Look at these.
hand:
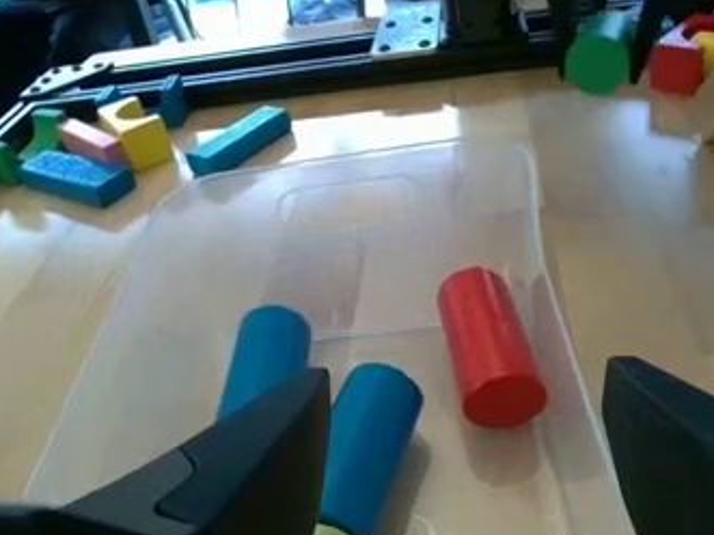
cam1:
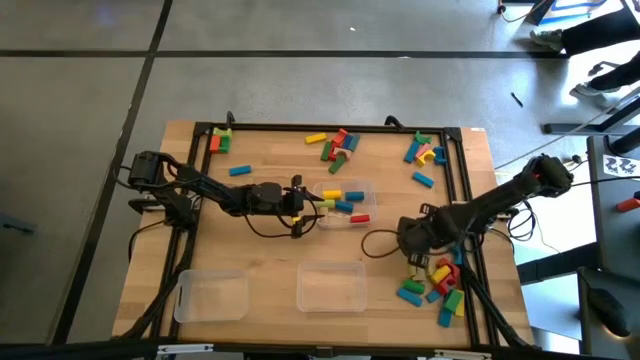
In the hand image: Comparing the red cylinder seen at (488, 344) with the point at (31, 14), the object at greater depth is the point at (31, 14).
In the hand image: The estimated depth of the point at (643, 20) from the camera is 32.4 cm.
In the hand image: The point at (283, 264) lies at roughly 36.3 cm from the camera.
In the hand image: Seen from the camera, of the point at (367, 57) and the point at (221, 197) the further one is the point at (367, 57).
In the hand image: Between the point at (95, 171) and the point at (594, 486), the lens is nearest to the point at (594, 486).
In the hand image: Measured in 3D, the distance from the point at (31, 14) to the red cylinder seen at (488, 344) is 216.4 cm.
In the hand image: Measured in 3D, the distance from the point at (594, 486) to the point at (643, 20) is 22.0 cm.
